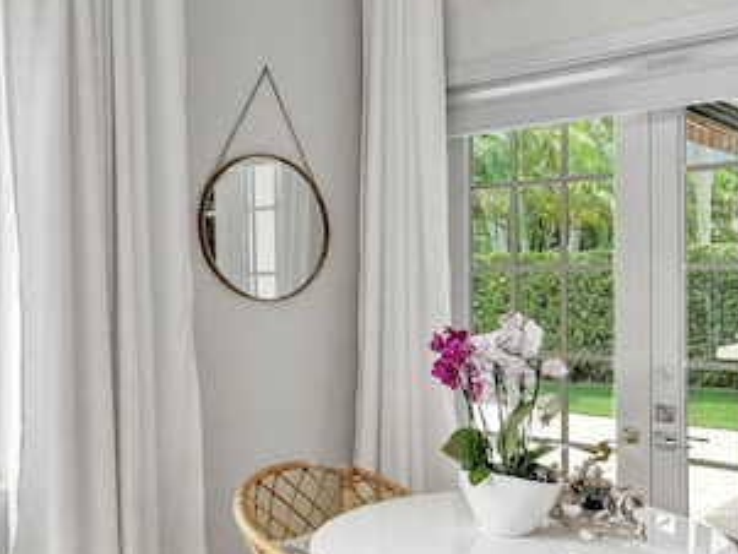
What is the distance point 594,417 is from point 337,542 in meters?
1.22

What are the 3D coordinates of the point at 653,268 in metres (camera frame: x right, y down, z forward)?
(0.91, -0.03, 2.72)

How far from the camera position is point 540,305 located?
3028 mm

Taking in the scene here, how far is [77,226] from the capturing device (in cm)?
238

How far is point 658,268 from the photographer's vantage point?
2711 millimetres

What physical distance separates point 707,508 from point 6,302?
7.04ft

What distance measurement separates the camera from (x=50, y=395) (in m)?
2.28

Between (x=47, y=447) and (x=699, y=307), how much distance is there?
1.92 m

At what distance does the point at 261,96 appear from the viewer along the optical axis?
3.05 meters

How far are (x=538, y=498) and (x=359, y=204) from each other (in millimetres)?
1672

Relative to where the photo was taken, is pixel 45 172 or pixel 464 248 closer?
pixel 45 172

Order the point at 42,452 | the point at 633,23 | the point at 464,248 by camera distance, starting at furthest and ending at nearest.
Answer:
the point at 464,248 > the point at 633,23 > the point at 42,452

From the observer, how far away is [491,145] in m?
3.19

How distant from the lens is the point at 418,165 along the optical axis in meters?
3.12

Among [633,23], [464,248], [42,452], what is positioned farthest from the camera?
[464,248]

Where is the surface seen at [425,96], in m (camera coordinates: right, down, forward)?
(0.20, -0.63, 3.08)

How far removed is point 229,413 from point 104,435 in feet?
1.99

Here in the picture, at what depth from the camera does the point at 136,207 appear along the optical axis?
8.26ft

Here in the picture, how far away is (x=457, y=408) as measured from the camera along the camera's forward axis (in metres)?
3.16

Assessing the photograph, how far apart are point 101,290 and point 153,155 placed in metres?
0.47

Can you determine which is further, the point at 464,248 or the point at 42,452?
the point at 464,248

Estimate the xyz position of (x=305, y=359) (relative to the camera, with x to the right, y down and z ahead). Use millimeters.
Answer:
(-228, 301, 3169)

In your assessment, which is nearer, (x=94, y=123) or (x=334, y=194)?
(x=94, y=123)
